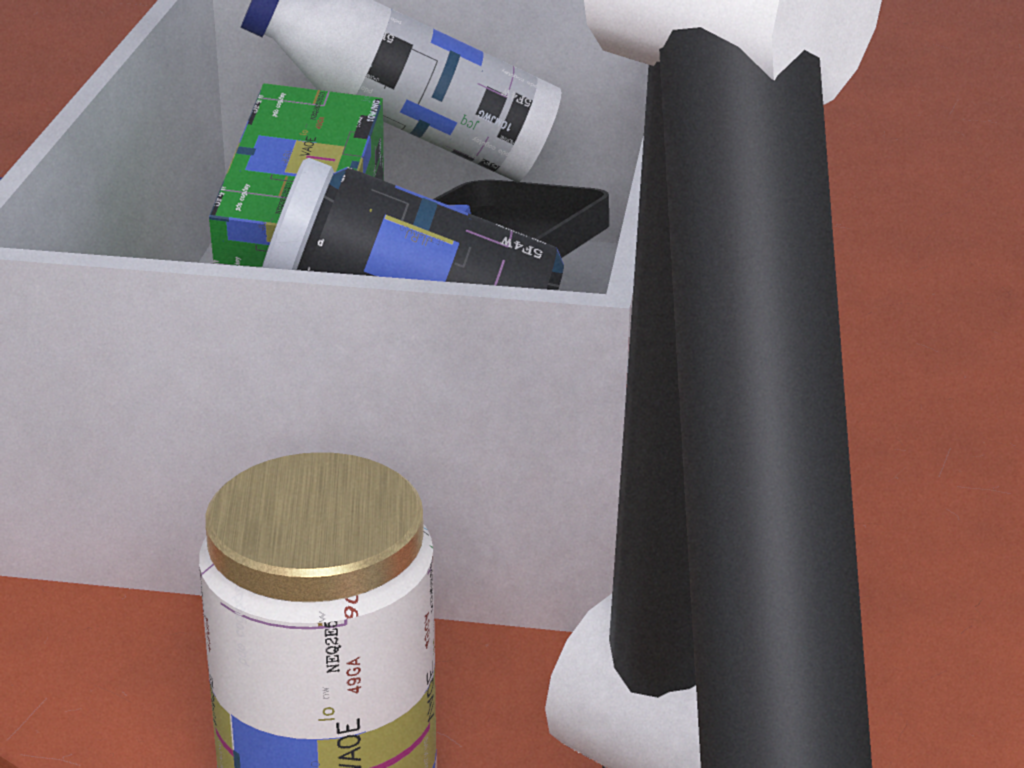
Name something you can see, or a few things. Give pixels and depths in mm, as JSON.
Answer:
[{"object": "bottle", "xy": [416, 78], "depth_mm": 1088}]

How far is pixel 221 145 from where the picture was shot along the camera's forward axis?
124.8cm

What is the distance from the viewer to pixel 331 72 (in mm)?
1085

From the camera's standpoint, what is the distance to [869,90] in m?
1.470

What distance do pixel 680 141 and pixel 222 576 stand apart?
0.276 meters

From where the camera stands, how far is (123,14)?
1.594 m

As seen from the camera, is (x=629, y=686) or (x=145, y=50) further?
(x=145, y=50)

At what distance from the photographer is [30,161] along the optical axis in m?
0.945

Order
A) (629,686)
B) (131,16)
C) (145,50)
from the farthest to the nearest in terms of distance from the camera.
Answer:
(131,16), (145,50), (629,686)

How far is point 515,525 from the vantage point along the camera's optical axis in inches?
35.01

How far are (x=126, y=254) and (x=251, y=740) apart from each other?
395 millimetres

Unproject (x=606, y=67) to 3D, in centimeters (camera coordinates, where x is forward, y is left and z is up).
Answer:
(118.8, -5.6, 18.8)

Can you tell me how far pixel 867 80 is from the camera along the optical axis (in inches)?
58.52

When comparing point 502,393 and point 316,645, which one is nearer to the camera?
point 316,645

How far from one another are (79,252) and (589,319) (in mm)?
310

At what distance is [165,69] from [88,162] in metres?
0.131

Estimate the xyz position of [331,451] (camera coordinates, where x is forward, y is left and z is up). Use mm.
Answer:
(884, 80, -30)

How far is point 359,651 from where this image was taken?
0.737 m
